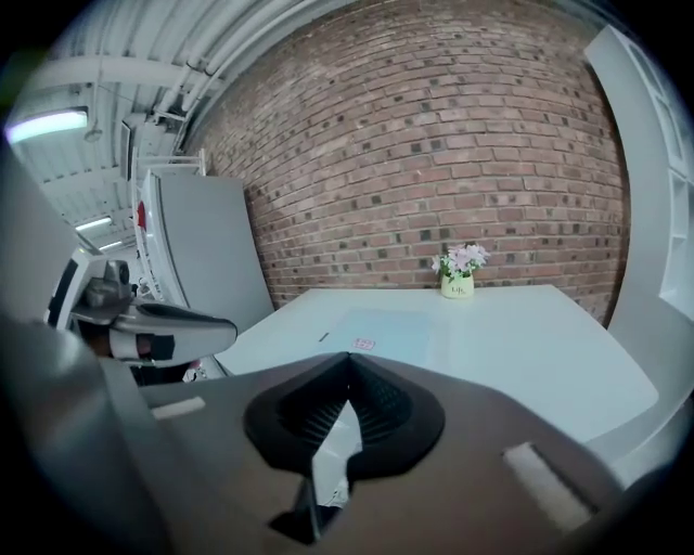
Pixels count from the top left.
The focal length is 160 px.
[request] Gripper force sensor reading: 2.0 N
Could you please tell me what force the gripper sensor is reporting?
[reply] The gripper force sensor is reporting 2.0 N.
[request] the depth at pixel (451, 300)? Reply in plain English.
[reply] The depth is 21.0 in.
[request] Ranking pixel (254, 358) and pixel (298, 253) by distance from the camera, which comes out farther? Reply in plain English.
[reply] It's pixel (298, 253).
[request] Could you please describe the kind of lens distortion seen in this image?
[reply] Strong fisheye distortion, dark corners
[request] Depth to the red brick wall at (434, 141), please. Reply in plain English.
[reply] Maybe 18.9 in.
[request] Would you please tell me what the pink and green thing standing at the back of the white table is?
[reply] Flowers in a pot
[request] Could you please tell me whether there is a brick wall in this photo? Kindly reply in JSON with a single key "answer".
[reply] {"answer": "yes"}
